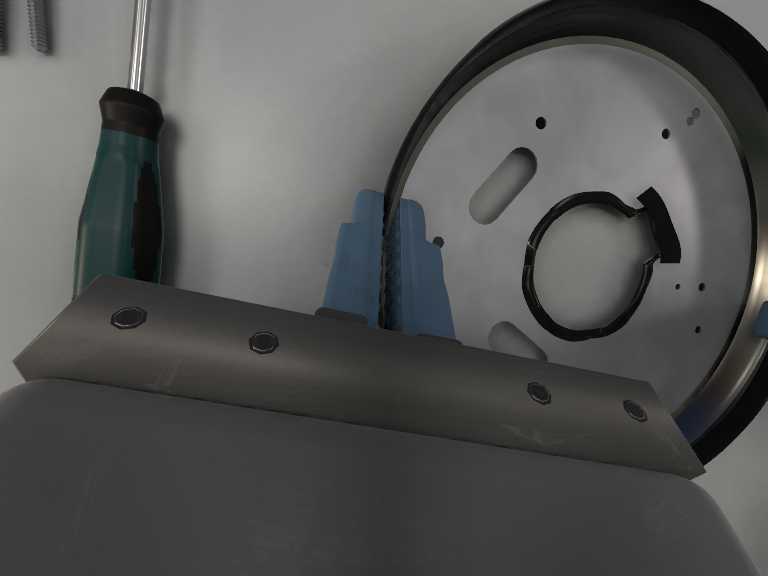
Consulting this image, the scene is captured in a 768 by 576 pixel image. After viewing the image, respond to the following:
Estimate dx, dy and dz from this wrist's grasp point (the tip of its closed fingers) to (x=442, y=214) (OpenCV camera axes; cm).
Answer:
(2.7, -0.4, 1.8)

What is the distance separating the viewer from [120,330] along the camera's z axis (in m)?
0.054

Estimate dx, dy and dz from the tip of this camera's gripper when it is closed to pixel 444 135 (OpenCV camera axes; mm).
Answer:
(27, -39, 14)

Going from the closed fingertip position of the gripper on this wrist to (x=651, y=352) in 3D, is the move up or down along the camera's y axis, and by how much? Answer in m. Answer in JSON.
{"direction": "down", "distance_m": 0.067}

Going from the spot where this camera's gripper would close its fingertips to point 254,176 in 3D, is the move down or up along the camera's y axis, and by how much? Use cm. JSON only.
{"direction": "up", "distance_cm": 1.9}

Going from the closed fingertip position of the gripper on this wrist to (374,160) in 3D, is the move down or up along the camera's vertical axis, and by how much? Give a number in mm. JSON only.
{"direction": "up", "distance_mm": 29}

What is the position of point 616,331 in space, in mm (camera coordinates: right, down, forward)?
(127, 24, 197)

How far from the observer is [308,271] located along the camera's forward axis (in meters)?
0.167

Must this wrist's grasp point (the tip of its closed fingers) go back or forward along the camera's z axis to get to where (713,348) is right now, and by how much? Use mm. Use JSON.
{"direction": "forward", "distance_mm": 64}

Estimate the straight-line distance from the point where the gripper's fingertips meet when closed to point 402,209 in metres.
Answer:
0.015

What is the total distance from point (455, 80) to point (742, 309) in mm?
217

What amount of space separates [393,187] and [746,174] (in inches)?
8.29

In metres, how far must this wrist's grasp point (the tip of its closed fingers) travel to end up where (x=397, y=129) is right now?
0.047

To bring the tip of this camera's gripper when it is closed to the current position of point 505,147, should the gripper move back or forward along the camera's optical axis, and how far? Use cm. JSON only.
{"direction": "forward", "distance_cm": 2.0}

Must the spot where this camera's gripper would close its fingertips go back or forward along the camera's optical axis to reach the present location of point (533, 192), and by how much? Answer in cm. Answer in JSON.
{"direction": "forward", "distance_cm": 2.6}

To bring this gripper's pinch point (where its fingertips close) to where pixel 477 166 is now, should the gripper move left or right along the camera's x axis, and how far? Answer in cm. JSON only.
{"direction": "right", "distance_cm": 4.3}

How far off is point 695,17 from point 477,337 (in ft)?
0.569

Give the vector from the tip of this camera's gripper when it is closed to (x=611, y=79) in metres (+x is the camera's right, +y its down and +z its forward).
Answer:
(0.111, -0.072, 0.027)

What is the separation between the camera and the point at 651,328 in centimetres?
20.2

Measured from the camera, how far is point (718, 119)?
0.633ft
